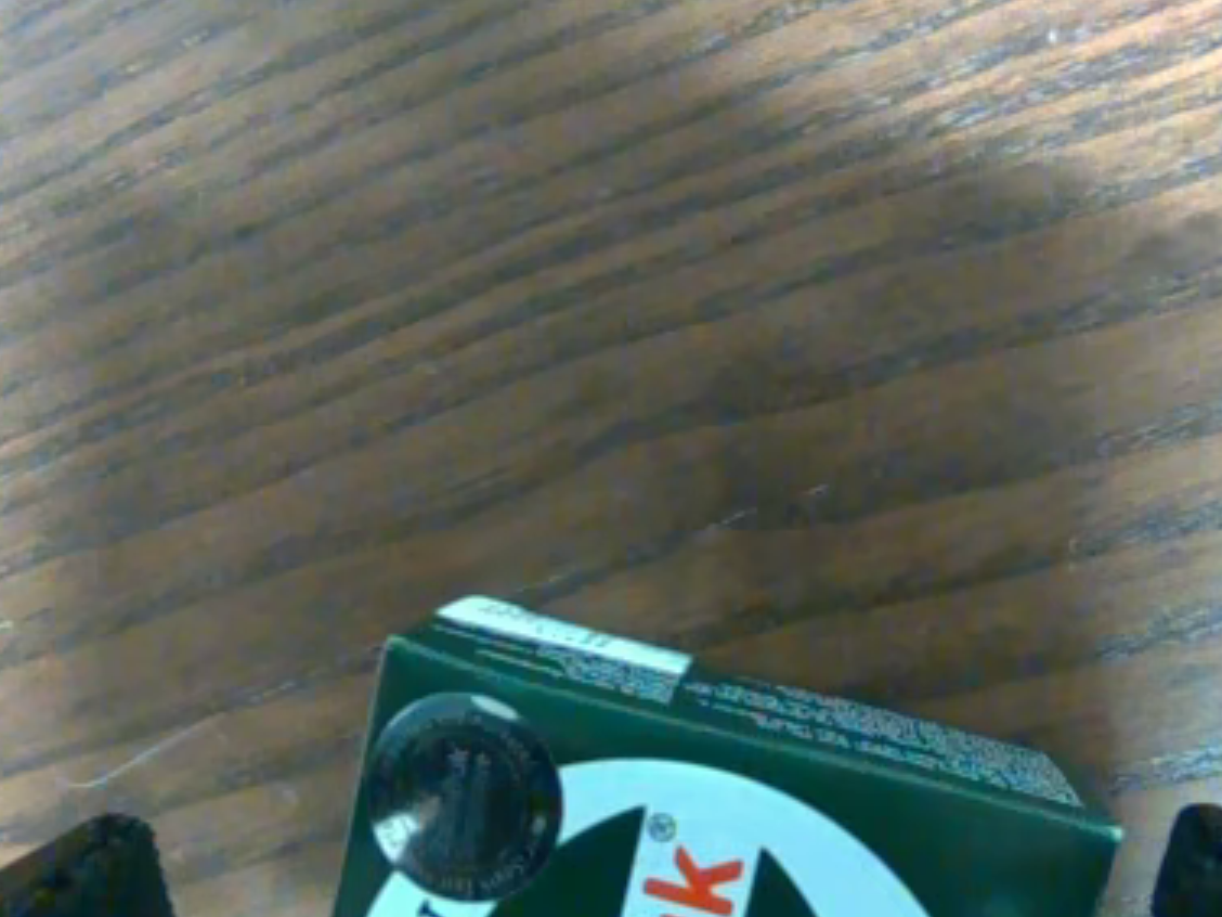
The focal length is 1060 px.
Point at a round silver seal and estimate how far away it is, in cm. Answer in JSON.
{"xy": [466, 791], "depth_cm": 8.8}
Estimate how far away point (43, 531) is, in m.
0.122
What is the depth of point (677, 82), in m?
0.109
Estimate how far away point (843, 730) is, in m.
0.093
